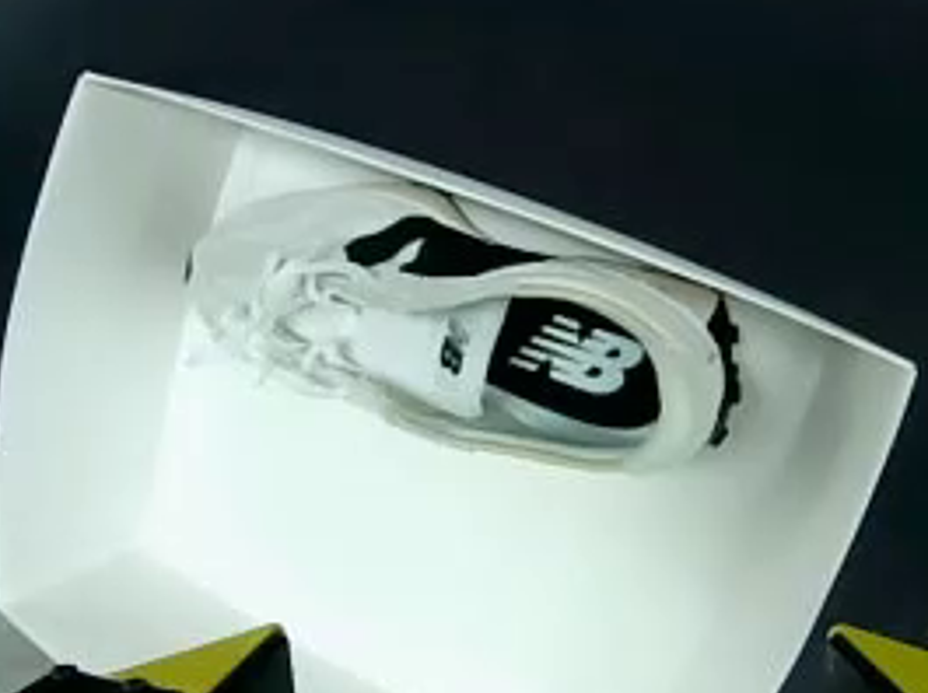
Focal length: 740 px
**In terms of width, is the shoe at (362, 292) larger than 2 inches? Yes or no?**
Yes

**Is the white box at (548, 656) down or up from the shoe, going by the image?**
down

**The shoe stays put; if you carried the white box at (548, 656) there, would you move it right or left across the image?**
left

